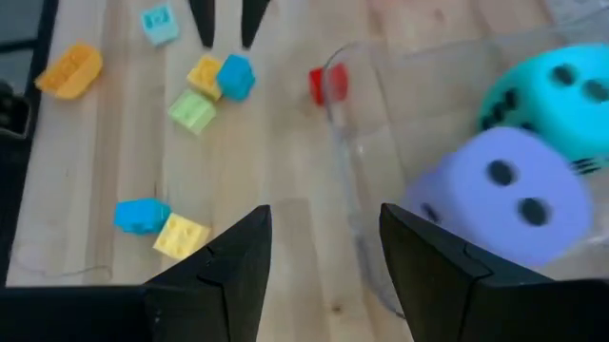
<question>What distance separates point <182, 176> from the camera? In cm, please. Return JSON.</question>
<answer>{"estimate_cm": 29}</answer>
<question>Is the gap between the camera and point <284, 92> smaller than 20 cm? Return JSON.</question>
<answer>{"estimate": false}</answer>
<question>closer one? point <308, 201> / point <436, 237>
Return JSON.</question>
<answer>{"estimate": "point <436, 237>"}</answer>
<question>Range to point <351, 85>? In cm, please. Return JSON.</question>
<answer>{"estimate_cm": 31}</answer>
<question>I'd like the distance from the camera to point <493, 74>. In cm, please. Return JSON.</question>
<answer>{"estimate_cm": 30}</answer>
